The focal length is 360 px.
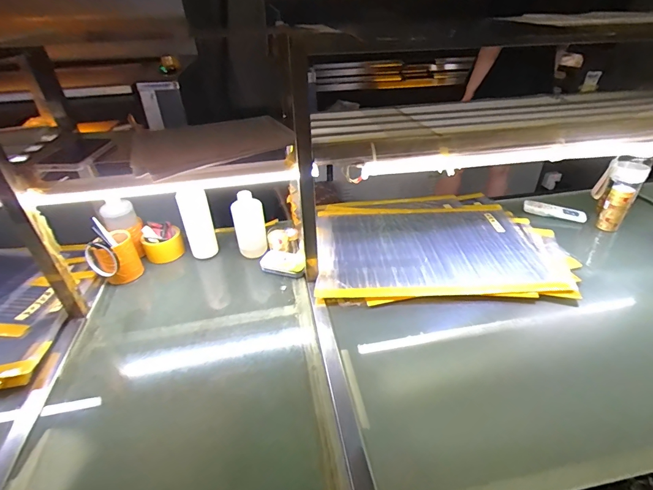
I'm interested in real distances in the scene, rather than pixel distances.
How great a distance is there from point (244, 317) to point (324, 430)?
281 millimetres

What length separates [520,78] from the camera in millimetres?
1525

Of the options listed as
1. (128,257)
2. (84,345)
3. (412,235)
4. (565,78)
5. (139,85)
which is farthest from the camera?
(565,78)

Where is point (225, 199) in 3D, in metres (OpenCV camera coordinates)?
(-0.248, -0.111, 0.889)

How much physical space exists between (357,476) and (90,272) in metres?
0.66

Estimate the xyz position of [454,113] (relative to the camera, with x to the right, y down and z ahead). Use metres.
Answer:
(0.321, -0.332, 0.906)

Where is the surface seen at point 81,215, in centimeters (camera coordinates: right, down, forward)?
(-50.0, -6.1, 73.6)

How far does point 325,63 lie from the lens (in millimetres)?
1676

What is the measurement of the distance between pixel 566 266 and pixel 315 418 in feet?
2.26

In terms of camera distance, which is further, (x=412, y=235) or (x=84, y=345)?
(x=412, y=235)

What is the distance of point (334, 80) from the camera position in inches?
72.90

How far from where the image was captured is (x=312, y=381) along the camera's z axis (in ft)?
2.00

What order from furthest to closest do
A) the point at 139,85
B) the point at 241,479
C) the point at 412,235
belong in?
1. the point at 139,85
2. the point at 412,235
3. the point at 241,479

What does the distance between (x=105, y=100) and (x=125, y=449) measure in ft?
3.19

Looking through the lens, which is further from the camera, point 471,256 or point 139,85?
point 139,85

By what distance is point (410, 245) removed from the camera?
0.93m

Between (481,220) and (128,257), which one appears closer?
(128,257)

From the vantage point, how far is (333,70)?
1.78 meters

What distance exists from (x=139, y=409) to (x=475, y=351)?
739mm

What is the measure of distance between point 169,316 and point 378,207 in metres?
0.66

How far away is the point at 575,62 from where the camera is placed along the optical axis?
1847mm

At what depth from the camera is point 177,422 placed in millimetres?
565

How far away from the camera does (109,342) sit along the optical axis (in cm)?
67.6
